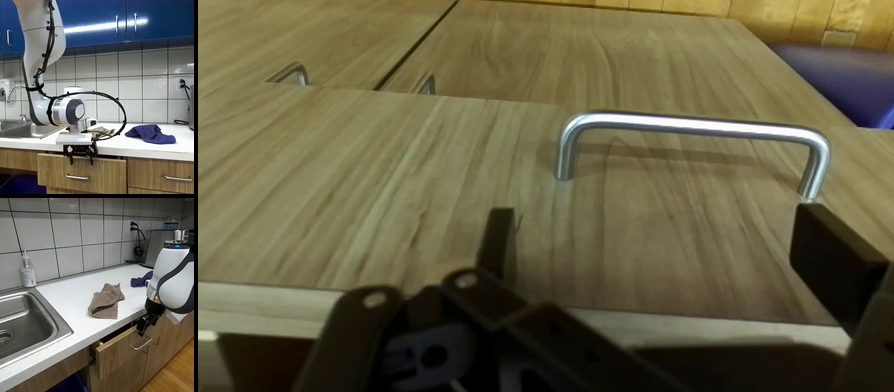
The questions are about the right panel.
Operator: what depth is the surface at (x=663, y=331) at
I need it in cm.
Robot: Approximately 16.7 centimetres
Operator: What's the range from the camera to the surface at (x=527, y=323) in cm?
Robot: Approximately 9.5 centimetres
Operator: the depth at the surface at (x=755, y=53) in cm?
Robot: Approximately 64.6 centimetres
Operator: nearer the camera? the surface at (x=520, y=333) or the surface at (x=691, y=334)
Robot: The surface at (x=520, y=333)
